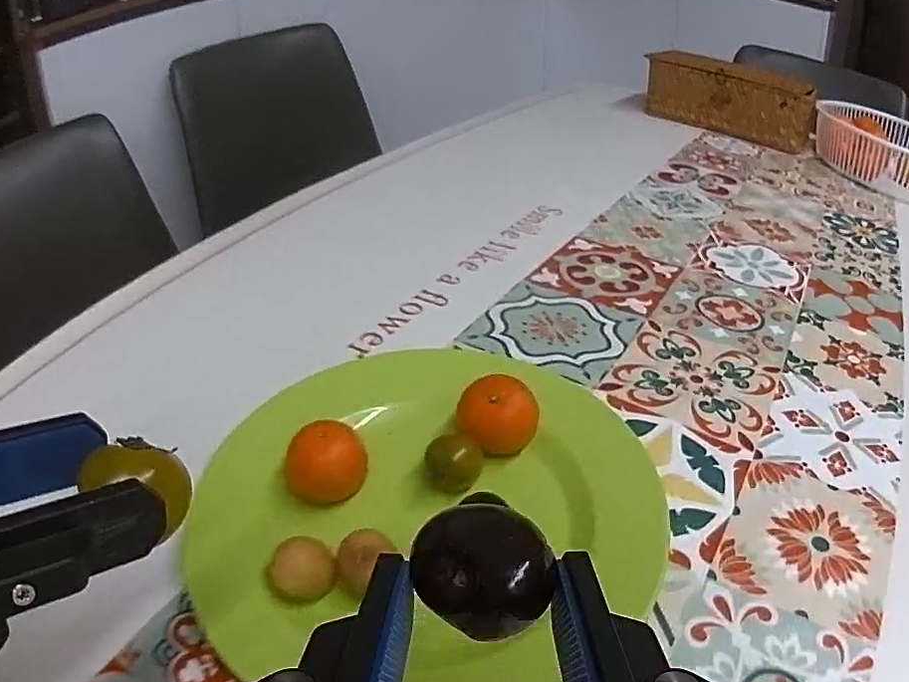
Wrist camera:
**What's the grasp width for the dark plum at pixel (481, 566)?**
About 1.1 inches

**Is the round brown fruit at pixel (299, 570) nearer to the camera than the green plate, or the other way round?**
The round brown fruit

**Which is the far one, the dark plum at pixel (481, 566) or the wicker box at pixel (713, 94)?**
The wicker box

